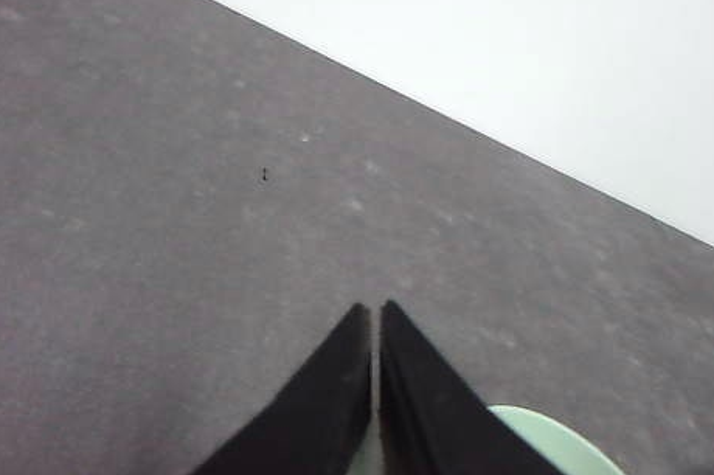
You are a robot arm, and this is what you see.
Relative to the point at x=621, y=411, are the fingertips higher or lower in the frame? The fingertips are higher in the frame.
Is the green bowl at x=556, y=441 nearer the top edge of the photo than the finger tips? No.
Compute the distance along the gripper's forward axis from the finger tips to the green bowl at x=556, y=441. 181 mm from the fingertips.
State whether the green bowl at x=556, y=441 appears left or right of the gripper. Easy: right.
